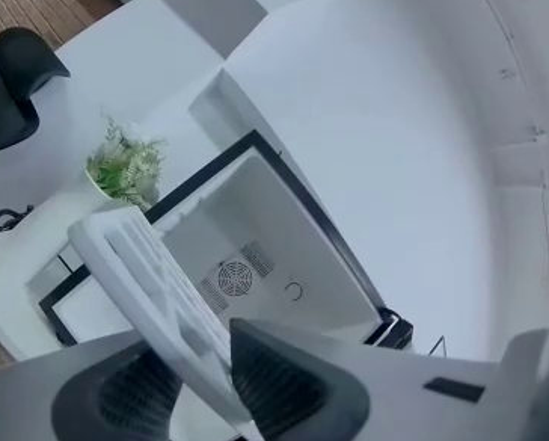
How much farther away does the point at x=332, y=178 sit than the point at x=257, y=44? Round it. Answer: Close to 20 cm.
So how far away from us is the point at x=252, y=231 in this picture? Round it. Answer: Roughly 53 cm from the viewpoint.
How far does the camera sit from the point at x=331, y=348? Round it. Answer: The point at x=331, y=348 sits about 8 cm away.
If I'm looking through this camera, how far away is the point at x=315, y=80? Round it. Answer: Its depth is about 79 cm.
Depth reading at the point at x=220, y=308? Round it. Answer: I'd say 50 cm.
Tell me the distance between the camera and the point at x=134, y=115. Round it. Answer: The camera is 52 cm from the point at x=134, y=115.
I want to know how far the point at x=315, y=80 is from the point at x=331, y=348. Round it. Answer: Best guess: 91 cm.
